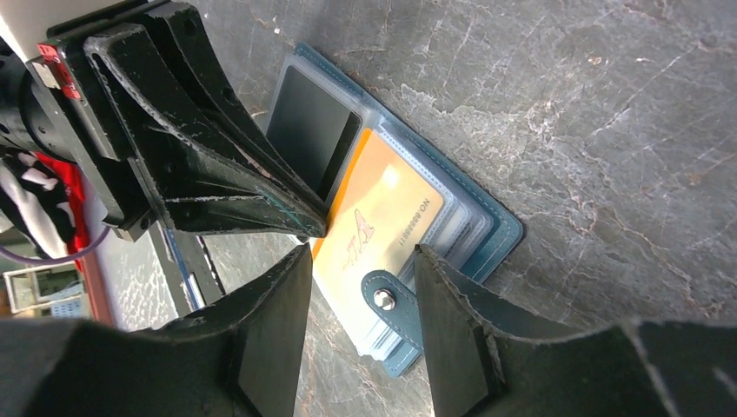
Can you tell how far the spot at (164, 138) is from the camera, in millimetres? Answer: Around 171 millimetres
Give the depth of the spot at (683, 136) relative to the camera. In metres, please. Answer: Around 0.103 metres
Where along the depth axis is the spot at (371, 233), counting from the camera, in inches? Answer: Around 6.7 inches
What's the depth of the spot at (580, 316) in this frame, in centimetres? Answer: Around 12.6 centimetres
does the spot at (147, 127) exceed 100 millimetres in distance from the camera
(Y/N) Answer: Y
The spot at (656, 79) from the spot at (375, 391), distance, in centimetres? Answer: Around 18.3 centimetres
